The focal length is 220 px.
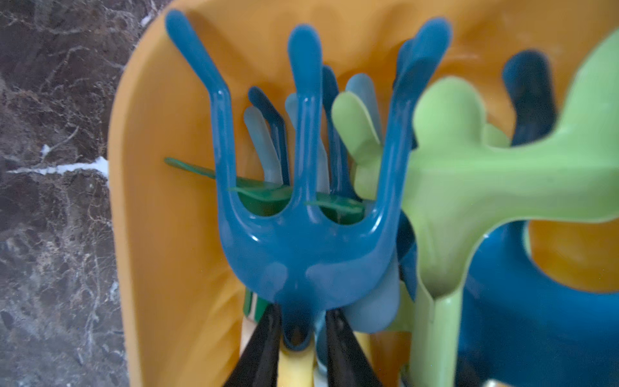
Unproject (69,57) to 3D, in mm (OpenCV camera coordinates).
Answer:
(-157, -85, 144)

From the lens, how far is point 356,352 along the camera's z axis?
6.6cm

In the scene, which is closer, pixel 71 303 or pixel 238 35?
pixel 238 35

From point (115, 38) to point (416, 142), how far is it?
0.605 feet

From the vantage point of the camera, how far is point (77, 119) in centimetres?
14.8

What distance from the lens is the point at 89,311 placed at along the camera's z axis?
0.536ft

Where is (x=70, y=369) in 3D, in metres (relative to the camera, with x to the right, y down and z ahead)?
(-0.189, 0.134, 0.174)

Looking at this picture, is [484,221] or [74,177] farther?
[74,177]

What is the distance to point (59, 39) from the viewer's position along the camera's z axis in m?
0.14

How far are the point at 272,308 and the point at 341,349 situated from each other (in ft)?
0.10

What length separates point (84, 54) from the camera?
142 mm

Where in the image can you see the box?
(161,234)

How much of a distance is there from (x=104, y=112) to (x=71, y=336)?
0.545 feet

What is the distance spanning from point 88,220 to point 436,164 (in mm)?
216

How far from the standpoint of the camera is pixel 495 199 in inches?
2.58

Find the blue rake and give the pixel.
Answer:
[301, 254]

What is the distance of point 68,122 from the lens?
0.492ft

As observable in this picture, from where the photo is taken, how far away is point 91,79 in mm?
143

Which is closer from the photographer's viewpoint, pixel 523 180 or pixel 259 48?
pixel 523 180
